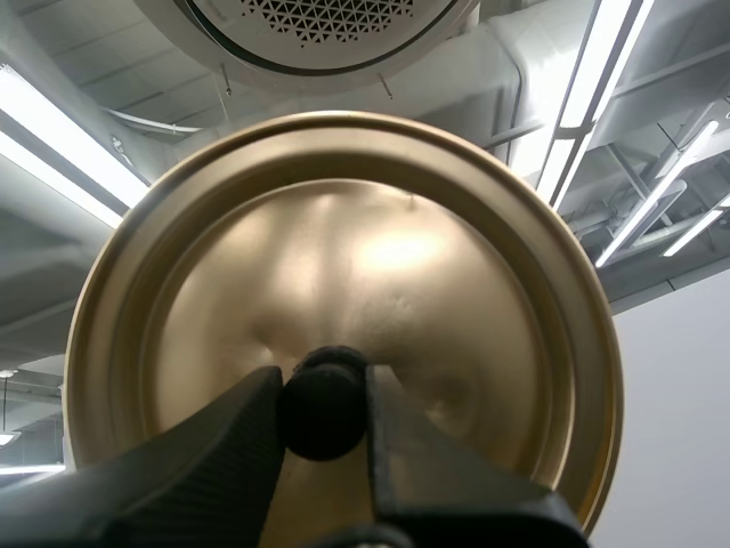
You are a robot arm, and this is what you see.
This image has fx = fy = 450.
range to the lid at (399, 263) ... 14.9 cm
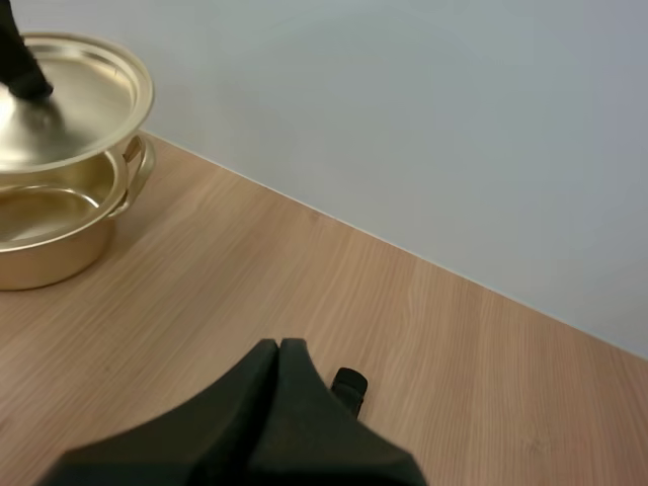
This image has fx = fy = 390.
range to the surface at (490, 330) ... 41.2 cm
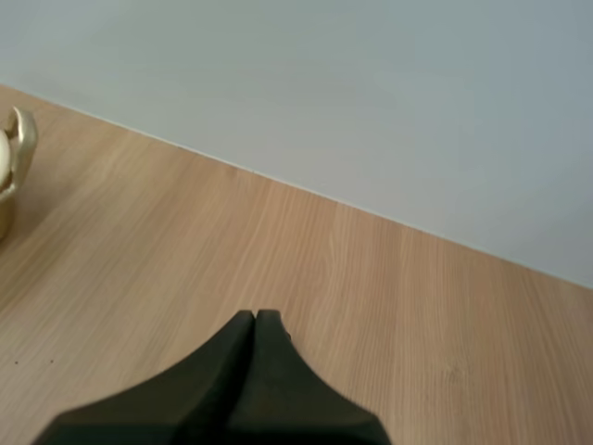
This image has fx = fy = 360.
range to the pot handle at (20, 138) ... 26.3 cm
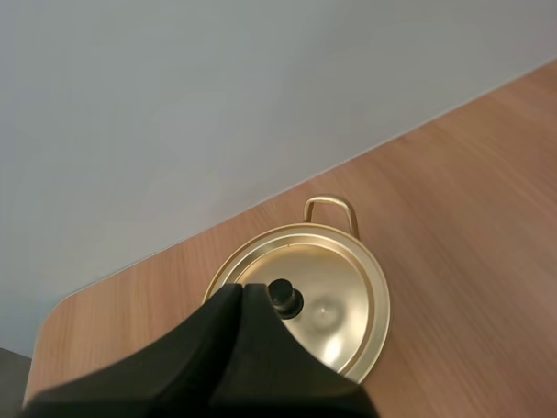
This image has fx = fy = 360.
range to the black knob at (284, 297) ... 27.5 cm
